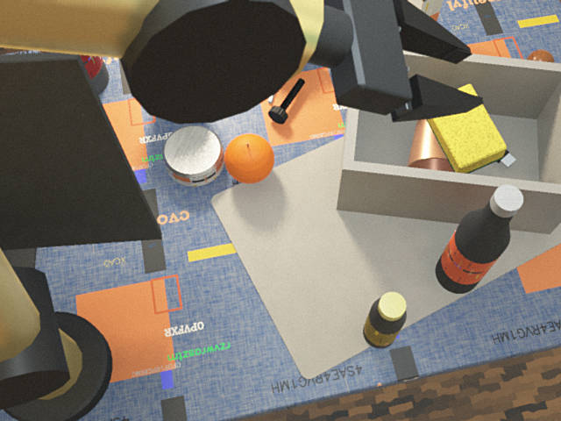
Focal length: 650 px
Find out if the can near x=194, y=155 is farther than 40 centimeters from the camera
yes
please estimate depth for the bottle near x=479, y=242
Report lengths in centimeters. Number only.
72.3
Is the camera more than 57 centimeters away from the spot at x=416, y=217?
yes
